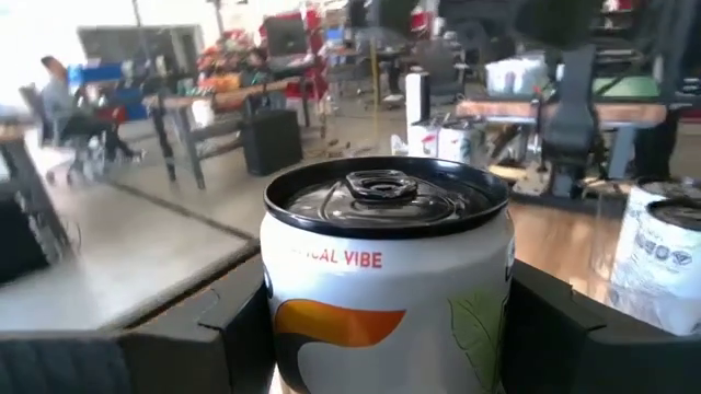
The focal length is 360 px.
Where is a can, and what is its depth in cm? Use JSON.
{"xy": [388, 228], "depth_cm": 6.3}
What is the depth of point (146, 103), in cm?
392.9
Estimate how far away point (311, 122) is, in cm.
470.7
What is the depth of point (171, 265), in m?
2.285
